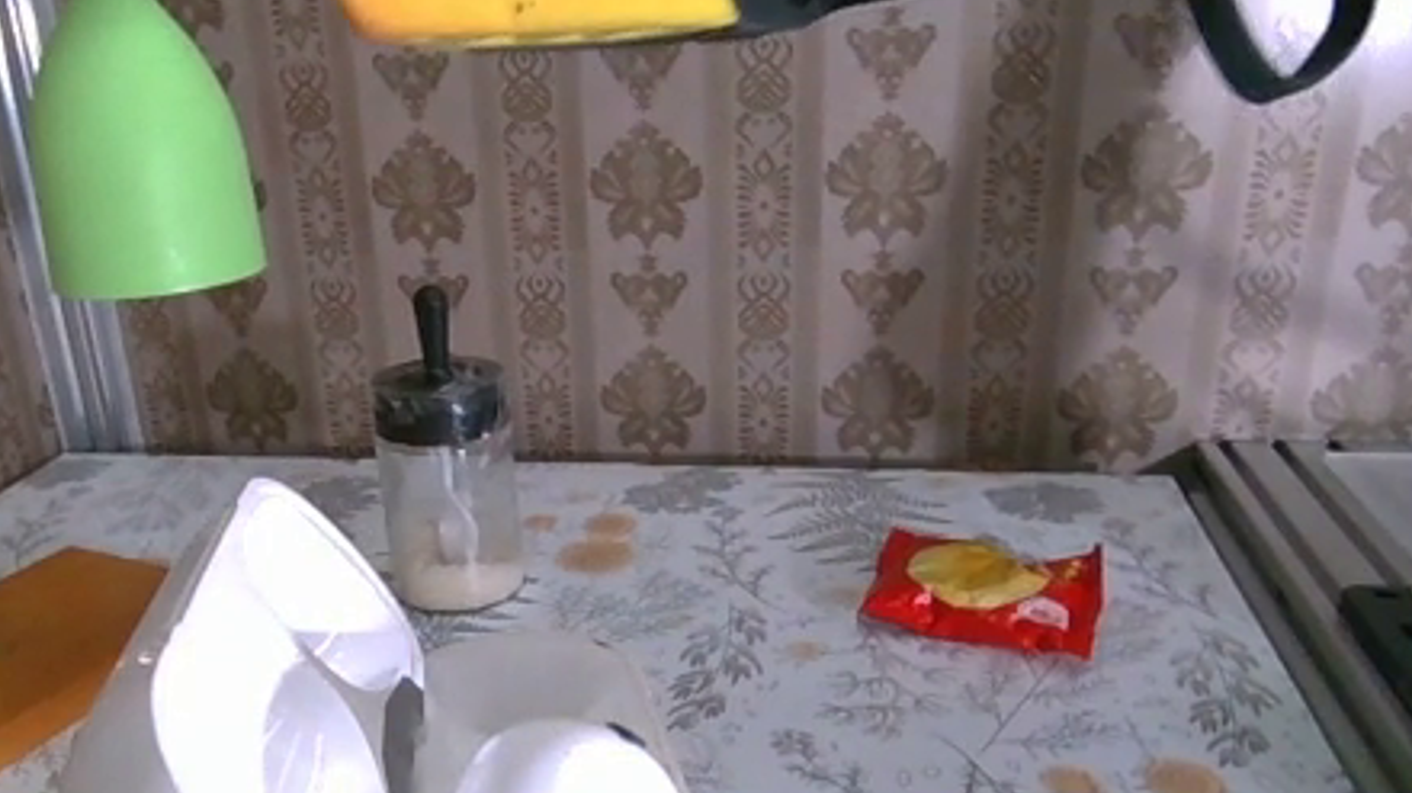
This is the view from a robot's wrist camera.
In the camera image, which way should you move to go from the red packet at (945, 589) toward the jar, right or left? left
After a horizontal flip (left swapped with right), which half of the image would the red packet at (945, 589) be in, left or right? left
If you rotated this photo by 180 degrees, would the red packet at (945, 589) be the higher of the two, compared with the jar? yes
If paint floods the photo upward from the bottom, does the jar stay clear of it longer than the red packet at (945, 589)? yes
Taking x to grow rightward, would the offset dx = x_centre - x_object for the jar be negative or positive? positive
